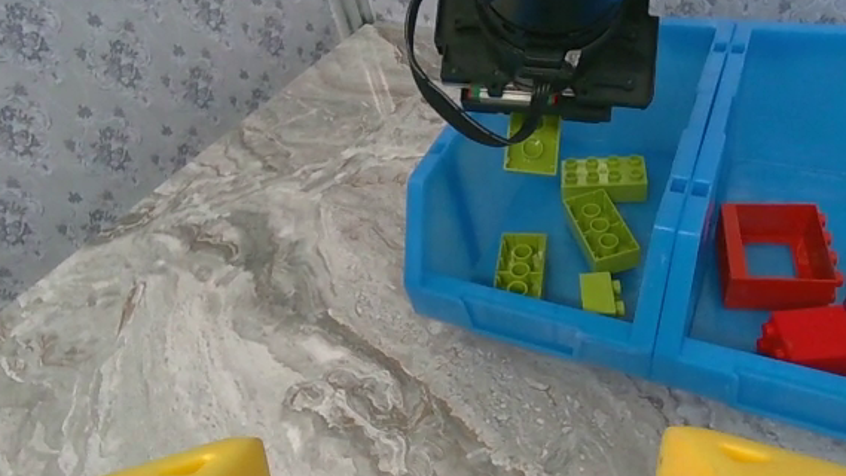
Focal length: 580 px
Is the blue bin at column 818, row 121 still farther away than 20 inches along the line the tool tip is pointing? No.
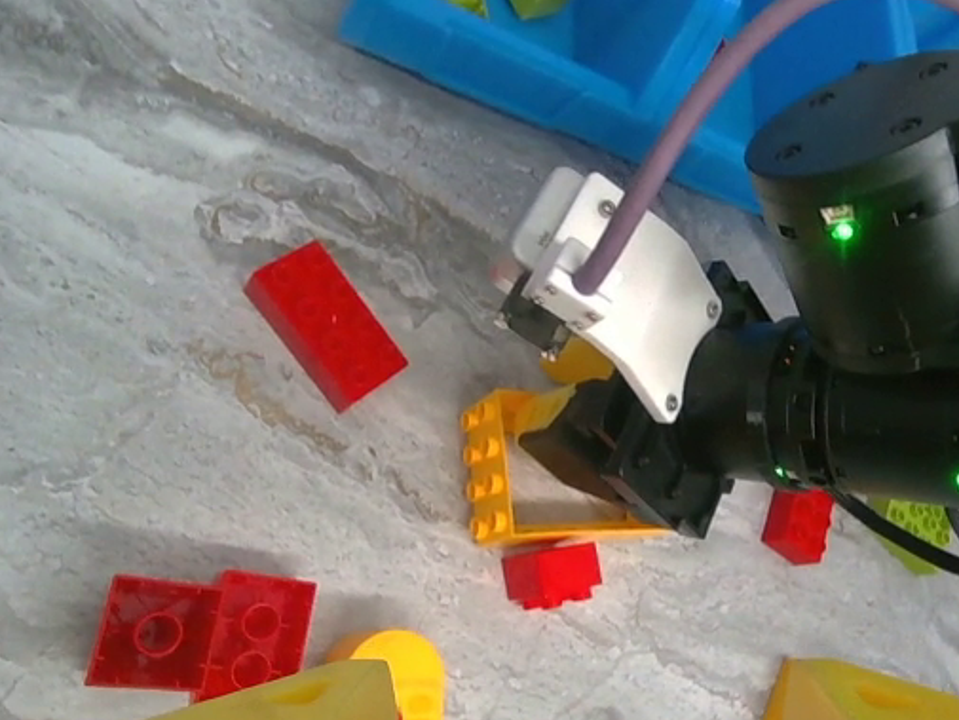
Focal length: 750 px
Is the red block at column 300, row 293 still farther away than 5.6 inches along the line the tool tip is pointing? Yes.
